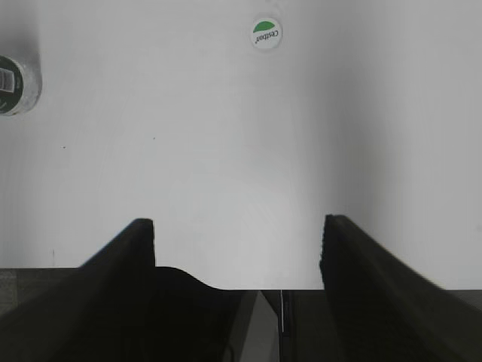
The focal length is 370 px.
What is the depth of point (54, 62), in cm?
39.0
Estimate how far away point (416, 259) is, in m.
0.353
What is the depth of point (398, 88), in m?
0.345
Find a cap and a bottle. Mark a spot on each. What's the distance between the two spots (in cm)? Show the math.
Cap: pixel (266, 34), depth ≈ 35.2 cm
Bottle: pixel (17, 84), depth ≈ 35.7 cm
Gap across the image ≈ 24.3 cm
Depth gap = 35.7 − 35.2 = 0.5 cm
Distance = √(gap across the image² + depth gap²) = √(24.3² + 0.5²) = 24.3 cm
